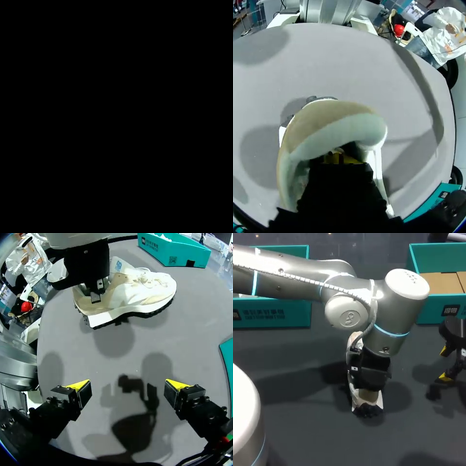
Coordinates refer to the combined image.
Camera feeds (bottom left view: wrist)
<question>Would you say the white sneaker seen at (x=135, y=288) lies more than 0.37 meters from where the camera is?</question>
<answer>no</answer>
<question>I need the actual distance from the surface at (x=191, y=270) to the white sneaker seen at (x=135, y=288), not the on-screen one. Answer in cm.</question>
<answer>~41.0 centimeters</answer>
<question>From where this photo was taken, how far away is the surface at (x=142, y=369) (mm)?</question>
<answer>~231 millimeters</answer>
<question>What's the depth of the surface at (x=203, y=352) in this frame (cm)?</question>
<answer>~20.2 centimeters</answer>
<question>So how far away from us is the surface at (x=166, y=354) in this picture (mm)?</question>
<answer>~227 millimeters</answer>
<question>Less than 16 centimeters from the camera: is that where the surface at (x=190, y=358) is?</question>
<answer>no</answer>
